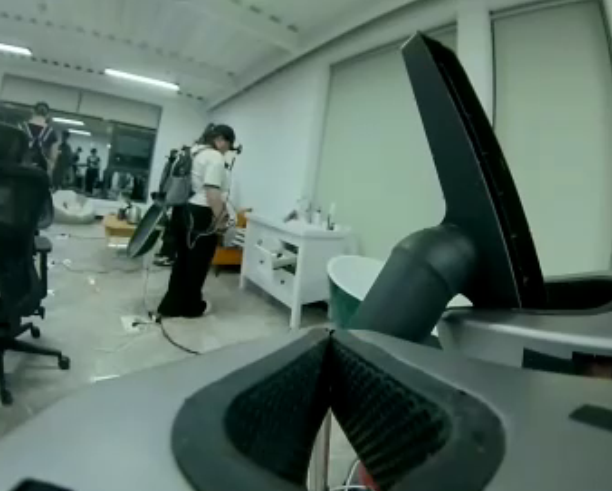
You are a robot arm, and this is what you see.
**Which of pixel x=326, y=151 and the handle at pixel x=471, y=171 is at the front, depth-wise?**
the handle at pixel x=471, y=171

